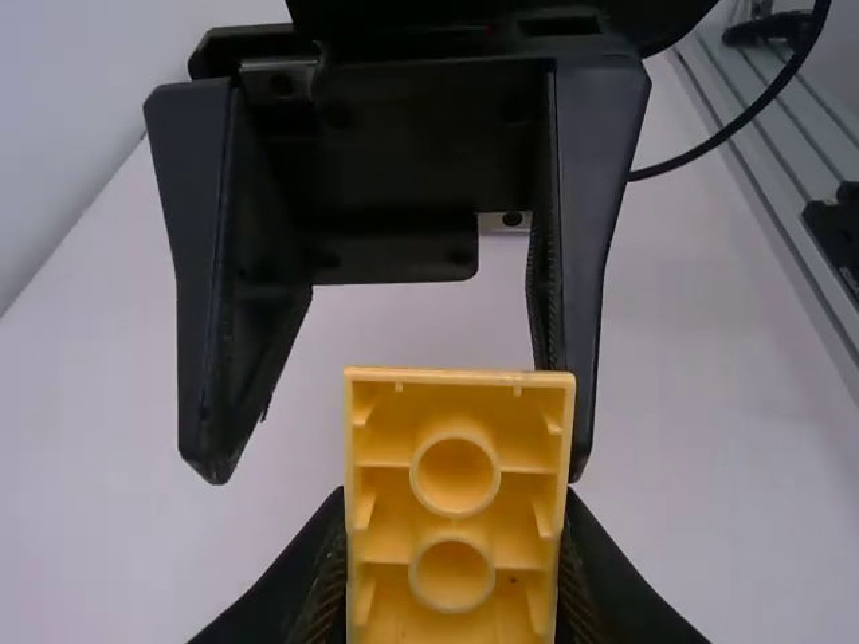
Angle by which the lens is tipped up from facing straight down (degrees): 41
